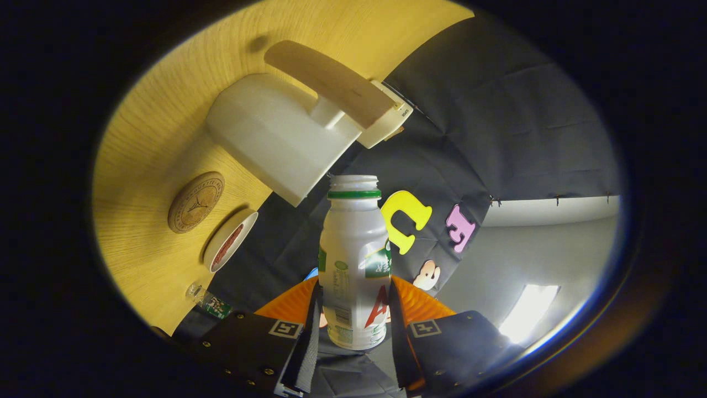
[request] Say the depth of the white plastic bottle at (x=353, y=249).
[reply] 10.2 centimetres
[request] Can you tell how far point (x=429, y=187) is from the camera?
[reply] 84.9 centimetres
[request] What's the range from the camera to point (x=434, y=134)?
[reply] 81.3 centimetres
